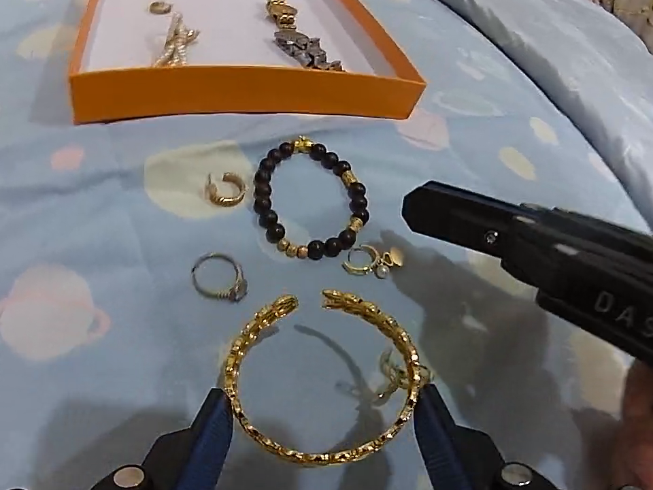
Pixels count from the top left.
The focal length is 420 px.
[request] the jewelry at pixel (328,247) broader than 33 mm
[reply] yep
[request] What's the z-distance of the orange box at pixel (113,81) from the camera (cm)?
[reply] 16.8 cm
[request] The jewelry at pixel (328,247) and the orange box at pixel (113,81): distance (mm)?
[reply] 134 mm
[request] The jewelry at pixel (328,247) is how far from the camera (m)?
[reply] 0.185 m
